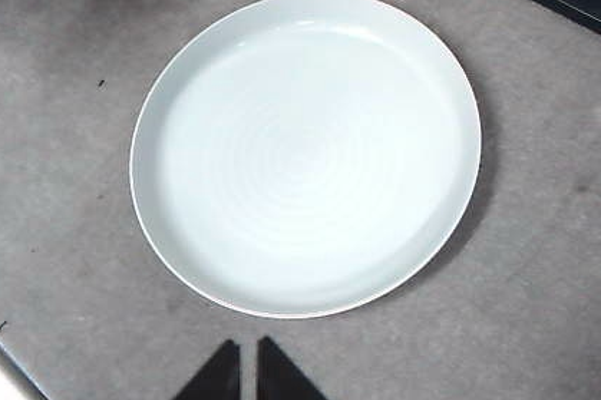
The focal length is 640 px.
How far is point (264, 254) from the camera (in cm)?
34.0
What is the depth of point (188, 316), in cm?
34.4
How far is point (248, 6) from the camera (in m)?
0.375
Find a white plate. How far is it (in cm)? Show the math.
Position in the image: (306, 162)
Endpoints: (131, 155), (479, 155)
Apparent size = 479 - 131 = 348 px
Real size: about 18.6 cm
Distance from the camera = focal length * real size / apparent size = 640 * 18.6 / 348 = 34.2 cm
